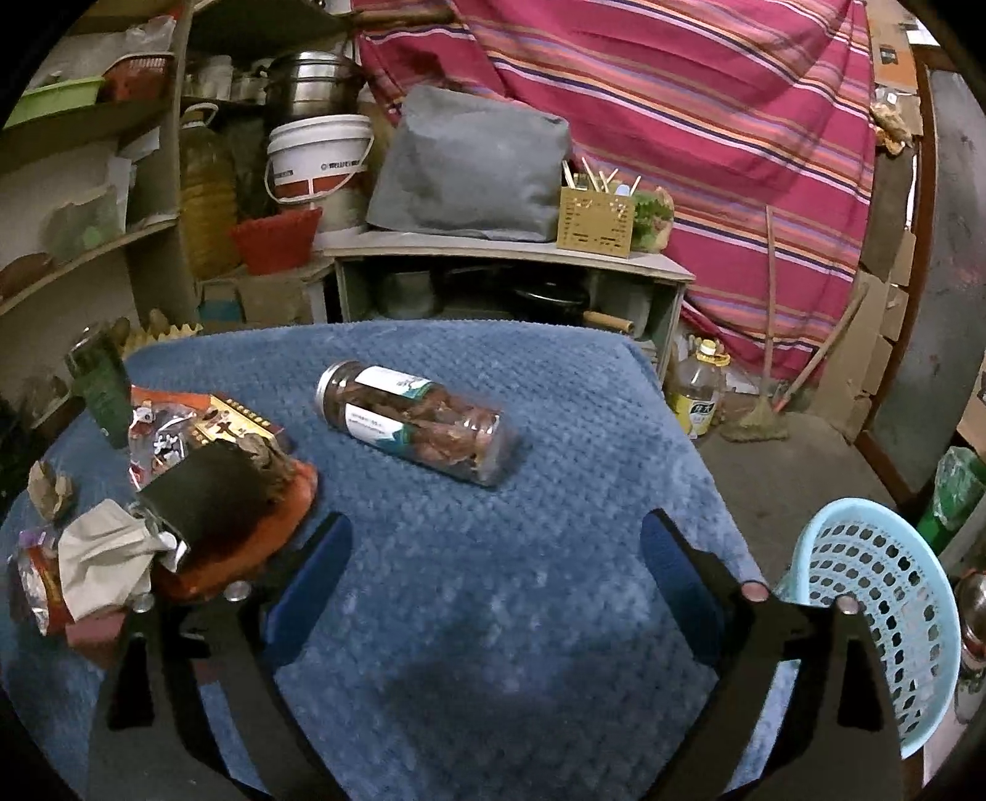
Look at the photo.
Determine whether the toppled jar seen at column 405, row 415 is narrower than 2.9cm. (yes/no)

No

Compare the depth of the blue quilted cloth seen at column 498, row 646 and the toppled jar seen at column 405, row 415. Which is farther?

The toppled jar

